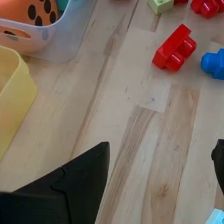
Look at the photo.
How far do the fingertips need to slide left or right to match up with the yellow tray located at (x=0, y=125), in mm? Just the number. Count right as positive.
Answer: -167
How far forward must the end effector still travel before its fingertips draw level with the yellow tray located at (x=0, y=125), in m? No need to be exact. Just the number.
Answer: 0.11
